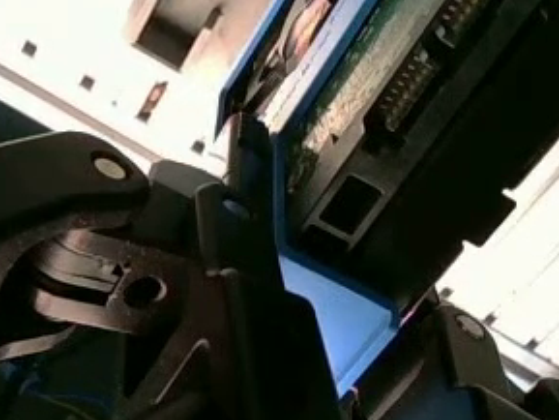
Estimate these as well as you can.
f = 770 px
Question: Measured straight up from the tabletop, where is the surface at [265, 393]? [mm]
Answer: 393 mm

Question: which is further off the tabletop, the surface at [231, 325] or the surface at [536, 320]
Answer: The surface at [231, 325]

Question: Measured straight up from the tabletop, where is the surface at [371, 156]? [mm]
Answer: 341 mm

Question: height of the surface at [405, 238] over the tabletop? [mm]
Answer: 343 mm

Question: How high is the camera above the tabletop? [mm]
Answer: 457 mm

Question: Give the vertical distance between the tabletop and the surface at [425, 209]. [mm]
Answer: 343 mm

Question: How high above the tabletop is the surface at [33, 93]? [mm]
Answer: 0 mm

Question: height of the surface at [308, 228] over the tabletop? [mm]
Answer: 342 mm

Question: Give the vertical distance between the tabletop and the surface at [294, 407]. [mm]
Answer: 393 mm

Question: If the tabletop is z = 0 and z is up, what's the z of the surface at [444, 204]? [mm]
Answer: 343 mm

